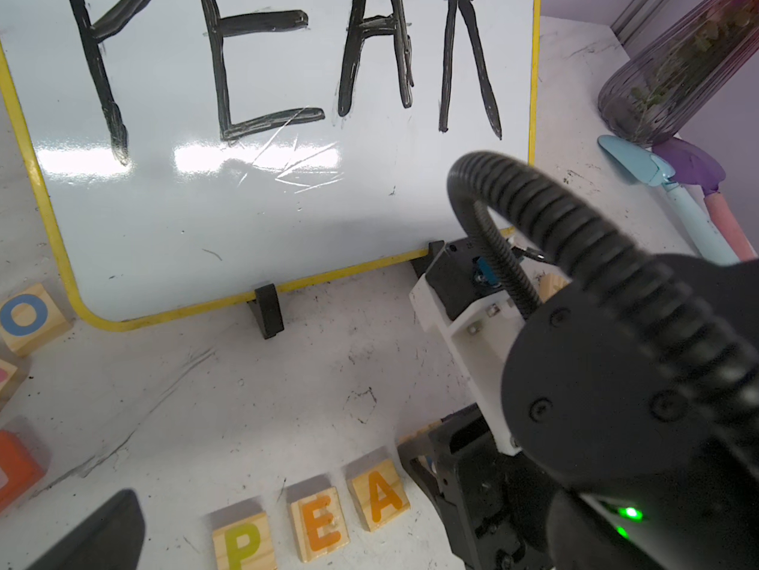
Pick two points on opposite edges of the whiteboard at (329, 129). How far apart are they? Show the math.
True size ~ 34.3 cm
Opposite edges: (15, 129), (529, 129)
Apparent size = 529 - 15 = 514 px
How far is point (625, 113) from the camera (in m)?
0.519
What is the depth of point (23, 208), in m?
0.274
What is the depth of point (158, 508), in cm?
22.9
